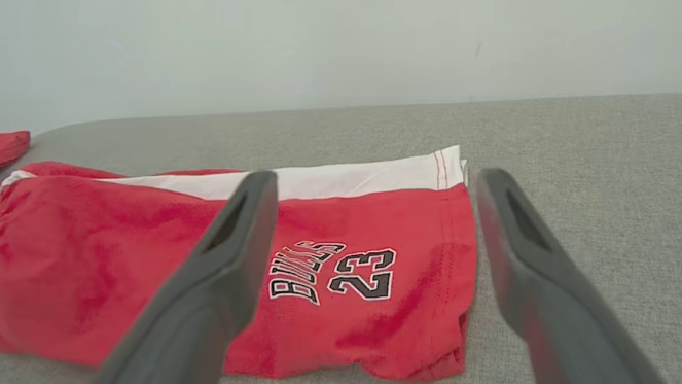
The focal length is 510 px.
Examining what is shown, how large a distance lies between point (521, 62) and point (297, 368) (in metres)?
0.44

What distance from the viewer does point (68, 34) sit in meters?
0.73

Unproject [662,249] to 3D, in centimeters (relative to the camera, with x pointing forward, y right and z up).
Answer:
(23.7, 16.1, -2.9)

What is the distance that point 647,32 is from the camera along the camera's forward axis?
1.561 ft

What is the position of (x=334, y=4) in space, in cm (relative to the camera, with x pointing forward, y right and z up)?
(57.5, -0.7, 21.7)

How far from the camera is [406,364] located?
0.21m

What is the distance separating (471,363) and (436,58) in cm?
42.6

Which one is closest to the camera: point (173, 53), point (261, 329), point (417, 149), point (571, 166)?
point (261, 329)

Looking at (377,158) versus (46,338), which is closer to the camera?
(46,338)

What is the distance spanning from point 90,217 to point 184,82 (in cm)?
44.2

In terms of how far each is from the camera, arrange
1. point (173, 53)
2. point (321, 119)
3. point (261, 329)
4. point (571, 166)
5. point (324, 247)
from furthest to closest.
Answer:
point (173, 53), point (321, 119), point (571, 166), point (324, 247), point (261, 329)

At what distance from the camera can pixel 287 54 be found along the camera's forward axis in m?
0.63

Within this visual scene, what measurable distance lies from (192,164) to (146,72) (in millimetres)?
350

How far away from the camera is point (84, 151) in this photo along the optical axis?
53.6 centimetres

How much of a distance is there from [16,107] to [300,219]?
76.7 centimetres

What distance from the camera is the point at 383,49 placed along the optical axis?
0.59 meters

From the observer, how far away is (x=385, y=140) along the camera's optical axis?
39.8 cm

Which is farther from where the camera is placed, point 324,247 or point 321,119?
point 321,119

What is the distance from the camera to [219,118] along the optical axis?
20.84 inches

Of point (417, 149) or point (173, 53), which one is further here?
point (173, 53)

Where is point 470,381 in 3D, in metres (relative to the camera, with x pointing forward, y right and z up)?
(0.210, 0.054, -0.079)

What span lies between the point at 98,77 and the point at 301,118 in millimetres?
430

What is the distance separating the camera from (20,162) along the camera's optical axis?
0.56 m
